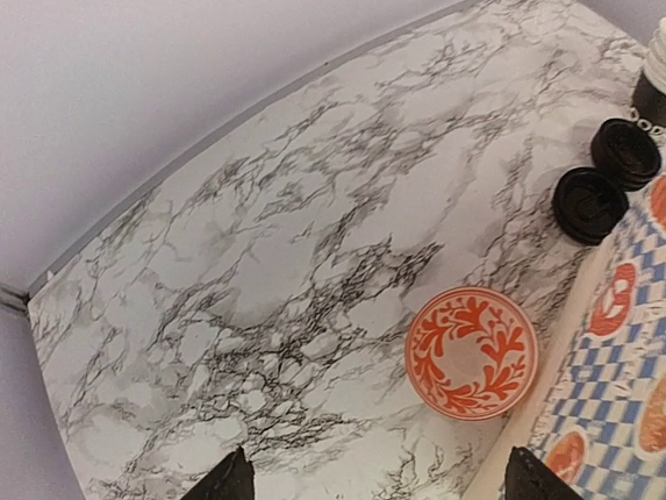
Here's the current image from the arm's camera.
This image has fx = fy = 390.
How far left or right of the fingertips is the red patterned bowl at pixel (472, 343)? 91 millimetres right, roughly.
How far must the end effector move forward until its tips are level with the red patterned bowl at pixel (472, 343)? It's 237 millimetres.
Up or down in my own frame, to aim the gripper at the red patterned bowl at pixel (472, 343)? Go down.
